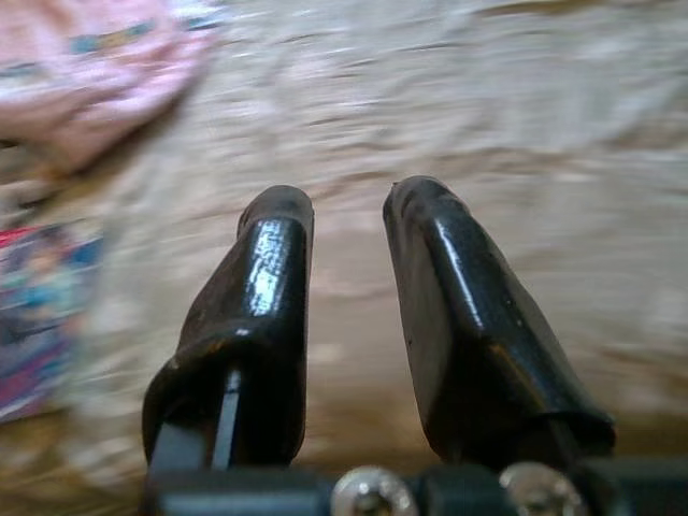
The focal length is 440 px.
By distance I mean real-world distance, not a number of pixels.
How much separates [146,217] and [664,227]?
0.531m

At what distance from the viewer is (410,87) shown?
22.52 inches

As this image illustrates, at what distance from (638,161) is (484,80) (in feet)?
0.705

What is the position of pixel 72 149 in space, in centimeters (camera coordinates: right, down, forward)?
(-30.5, -11.8, 49.0)

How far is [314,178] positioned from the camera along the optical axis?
0.489m

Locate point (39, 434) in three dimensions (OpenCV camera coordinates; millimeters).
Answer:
(-246, 149, 353)

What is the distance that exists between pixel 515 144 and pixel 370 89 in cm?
20.5

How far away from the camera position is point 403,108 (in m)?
0.549

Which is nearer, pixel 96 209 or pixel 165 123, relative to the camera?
pixel 96 209

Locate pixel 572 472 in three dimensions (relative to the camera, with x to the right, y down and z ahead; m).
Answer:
(0.034, 0.032, 0.062)

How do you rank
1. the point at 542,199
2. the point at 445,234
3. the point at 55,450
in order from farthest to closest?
the point at 542,199 > the point at 55,450 > the point at 445,234

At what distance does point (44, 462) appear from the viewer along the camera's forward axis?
1.152ft

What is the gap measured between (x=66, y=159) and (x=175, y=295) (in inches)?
8.94

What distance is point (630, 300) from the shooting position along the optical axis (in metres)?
0.373

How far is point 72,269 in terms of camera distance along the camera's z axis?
0.433 metres

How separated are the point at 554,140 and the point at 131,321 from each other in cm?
48.9

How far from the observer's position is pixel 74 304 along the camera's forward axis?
411 millimetres

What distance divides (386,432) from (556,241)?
0.242m

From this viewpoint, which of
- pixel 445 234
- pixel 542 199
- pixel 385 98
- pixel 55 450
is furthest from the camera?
pixel 385 98

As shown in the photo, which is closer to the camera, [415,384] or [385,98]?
[415,384]

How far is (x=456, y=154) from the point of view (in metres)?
0.492

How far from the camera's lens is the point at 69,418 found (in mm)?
358

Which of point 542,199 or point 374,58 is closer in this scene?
point 542,199
